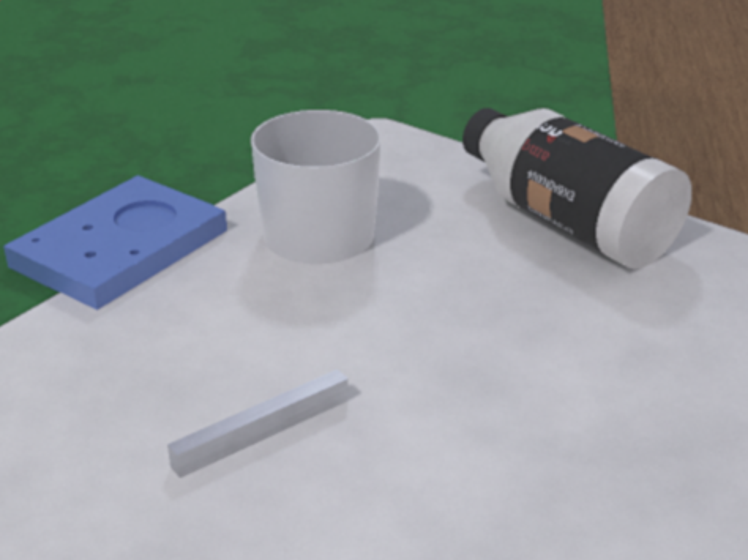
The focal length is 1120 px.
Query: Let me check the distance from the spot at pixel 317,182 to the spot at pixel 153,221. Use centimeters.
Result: 10.7
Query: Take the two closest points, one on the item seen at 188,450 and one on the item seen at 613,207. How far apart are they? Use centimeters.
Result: 17.0
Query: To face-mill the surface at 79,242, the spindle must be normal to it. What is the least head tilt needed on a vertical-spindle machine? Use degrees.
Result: 0
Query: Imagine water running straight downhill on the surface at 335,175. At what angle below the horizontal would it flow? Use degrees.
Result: 89
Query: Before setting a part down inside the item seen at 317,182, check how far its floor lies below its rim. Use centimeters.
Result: 5.8
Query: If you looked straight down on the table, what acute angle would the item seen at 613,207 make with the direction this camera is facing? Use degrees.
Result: 39
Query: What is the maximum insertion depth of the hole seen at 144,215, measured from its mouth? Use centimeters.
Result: 0.4
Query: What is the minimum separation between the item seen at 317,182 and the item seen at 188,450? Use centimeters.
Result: 11.0
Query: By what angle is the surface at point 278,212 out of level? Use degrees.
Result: 86
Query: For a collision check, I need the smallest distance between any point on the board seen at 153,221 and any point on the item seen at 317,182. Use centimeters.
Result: 2.0
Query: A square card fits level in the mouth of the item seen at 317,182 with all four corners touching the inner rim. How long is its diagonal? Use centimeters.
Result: 6.7
